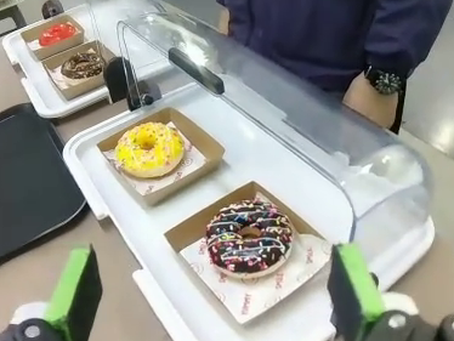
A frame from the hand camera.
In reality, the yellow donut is 95 millimetres wide.
